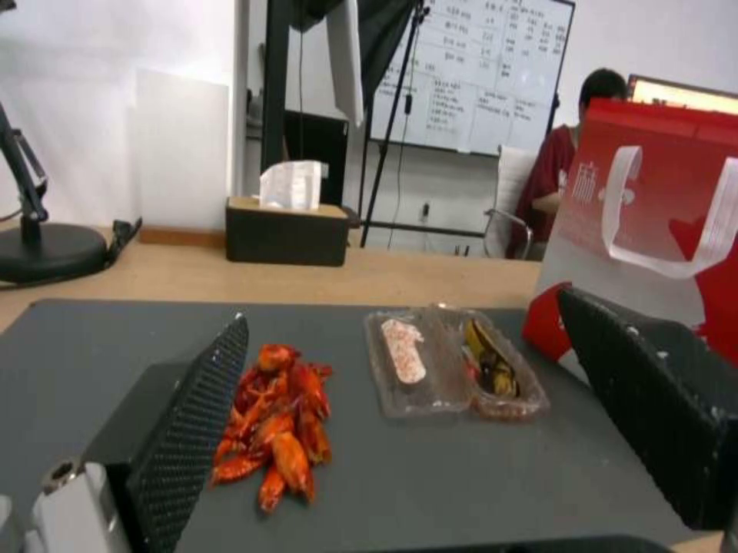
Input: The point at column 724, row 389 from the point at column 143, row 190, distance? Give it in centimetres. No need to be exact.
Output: approximately 78 cm
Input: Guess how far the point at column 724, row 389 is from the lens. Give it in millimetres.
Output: approximately 70 mm
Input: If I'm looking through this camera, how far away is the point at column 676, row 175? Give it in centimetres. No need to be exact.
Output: approximately 42 cm
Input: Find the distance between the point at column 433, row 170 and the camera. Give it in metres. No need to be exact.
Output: approximately 3.01 m
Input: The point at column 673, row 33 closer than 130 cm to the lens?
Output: no
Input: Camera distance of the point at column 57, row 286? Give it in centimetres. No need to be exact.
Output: approximately 52 cm
